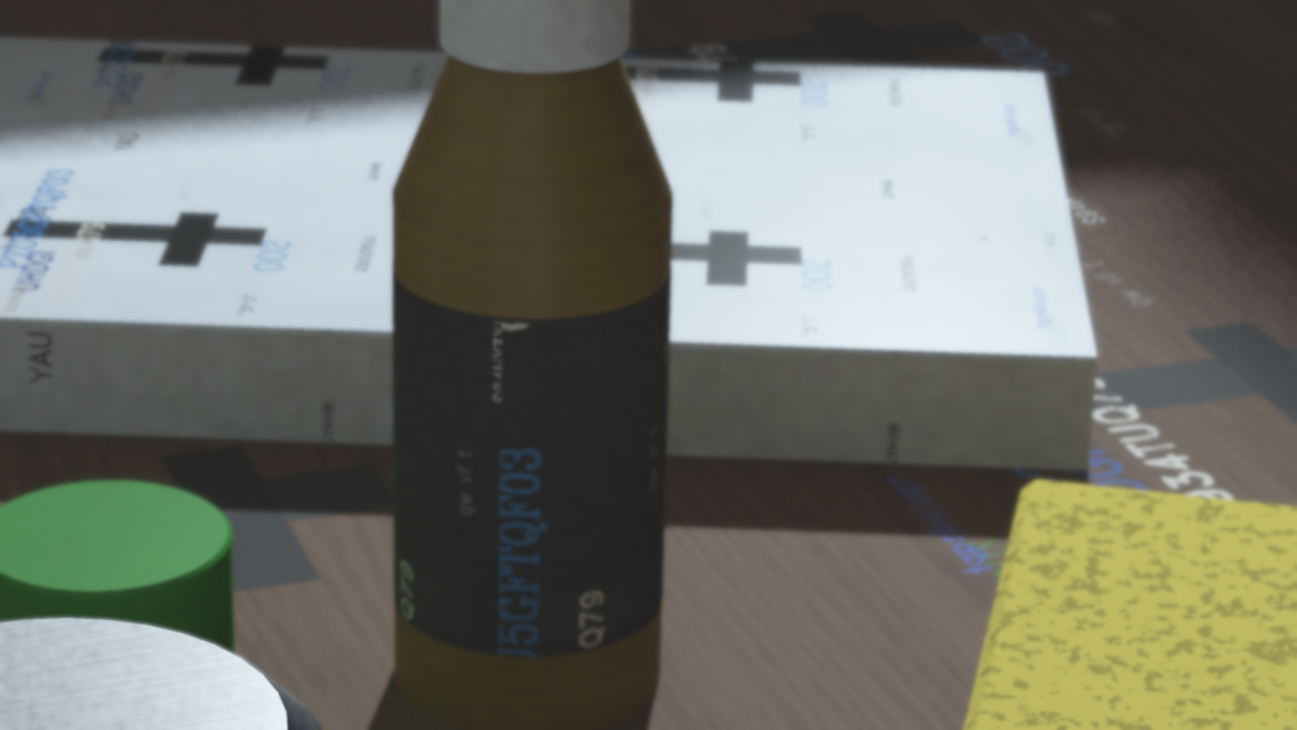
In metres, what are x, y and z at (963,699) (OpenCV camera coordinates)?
(0.054, 0.057, 0.624)

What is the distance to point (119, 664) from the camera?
348 mm

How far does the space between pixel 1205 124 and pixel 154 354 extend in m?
0.301

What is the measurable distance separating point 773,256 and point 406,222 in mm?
172

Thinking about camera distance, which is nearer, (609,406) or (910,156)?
(609,406)

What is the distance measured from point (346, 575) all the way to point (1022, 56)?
13.16 inches

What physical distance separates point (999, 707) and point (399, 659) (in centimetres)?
12.2

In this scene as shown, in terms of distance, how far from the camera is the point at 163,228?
75.0cm

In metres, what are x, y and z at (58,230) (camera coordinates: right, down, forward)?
(-0.120, -0.027, 0.748)

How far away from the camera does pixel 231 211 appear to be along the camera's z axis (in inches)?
29.89

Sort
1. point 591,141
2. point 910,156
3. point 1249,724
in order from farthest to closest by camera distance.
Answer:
point 910,156
point 591,141
point 1249,724

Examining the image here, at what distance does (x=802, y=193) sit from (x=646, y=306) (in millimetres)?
194

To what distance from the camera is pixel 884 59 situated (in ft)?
3.054

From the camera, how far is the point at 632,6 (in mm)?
966

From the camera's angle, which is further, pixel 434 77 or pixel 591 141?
pixel 434 77

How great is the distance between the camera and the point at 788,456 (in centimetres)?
71.0

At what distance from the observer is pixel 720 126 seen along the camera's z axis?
32.03 inches

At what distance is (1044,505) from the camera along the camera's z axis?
1.983 ft

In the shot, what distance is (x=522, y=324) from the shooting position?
1.898 ft

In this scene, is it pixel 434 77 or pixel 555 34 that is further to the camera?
pixel 434 77

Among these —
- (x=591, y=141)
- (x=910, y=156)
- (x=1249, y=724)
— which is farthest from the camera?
(x=910, y=156)

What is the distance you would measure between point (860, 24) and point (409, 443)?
384 millimetres

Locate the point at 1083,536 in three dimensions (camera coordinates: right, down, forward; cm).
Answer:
(7.0, 2.8, 59.4)
